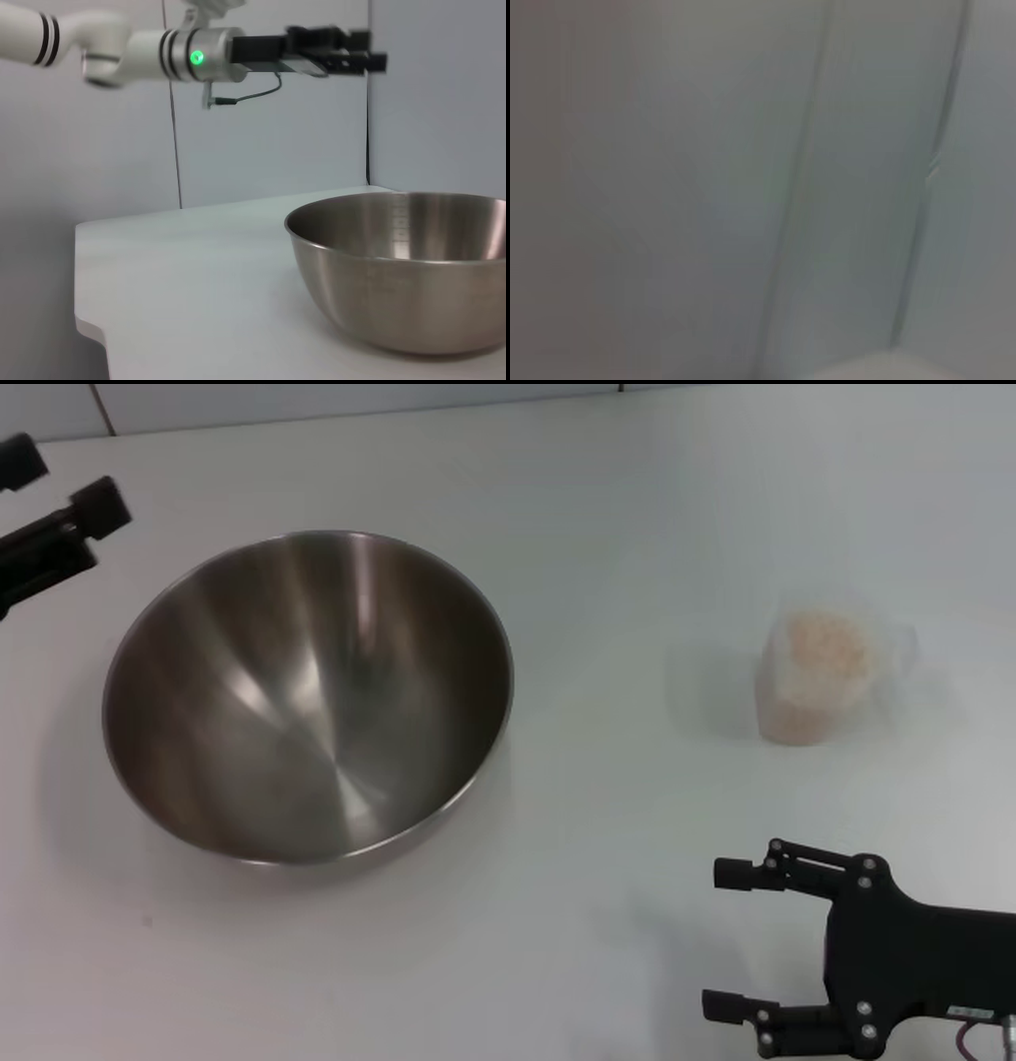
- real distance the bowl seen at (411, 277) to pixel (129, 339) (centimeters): 27.7
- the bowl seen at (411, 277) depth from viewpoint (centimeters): 36.9
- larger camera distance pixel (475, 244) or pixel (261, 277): pixel (261, 277)
